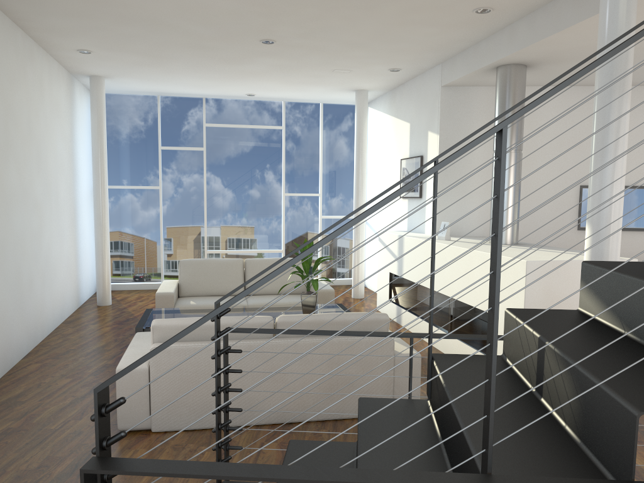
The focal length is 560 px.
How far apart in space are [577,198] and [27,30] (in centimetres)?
475

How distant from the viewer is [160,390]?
280 centimetres

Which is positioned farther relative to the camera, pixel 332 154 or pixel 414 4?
pixel 332 154

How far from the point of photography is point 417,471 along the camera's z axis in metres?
1.01

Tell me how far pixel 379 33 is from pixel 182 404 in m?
2.96

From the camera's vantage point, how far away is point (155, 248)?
706 cm

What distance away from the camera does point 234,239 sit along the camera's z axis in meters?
7.26

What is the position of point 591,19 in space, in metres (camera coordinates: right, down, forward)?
(1.51, -1.32, 3.12)

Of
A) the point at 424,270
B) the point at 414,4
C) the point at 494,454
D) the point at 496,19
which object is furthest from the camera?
the point at 424,270

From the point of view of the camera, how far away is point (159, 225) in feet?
23.1

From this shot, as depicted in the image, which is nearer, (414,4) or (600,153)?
(600,153)

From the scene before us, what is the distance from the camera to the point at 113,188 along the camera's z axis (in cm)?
688

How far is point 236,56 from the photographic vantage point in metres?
4.88

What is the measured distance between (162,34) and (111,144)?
2.94 m

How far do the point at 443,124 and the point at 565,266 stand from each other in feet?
7.34

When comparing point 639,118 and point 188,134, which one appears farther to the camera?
point 188,134

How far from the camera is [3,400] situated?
324cm

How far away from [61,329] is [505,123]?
486 cm

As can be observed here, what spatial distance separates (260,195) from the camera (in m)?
7.27

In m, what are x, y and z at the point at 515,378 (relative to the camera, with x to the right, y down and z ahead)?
(0.58, 0.37, 1.67)

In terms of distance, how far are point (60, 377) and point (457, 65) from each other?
3.88 m

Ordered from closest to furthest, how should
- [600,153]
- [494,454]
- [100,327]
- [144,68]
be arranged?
[494,454] → [600,153] → [100,327] → [144,68]

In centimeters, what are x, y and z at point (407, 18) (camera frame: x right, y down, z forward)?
(58, -161, 378)
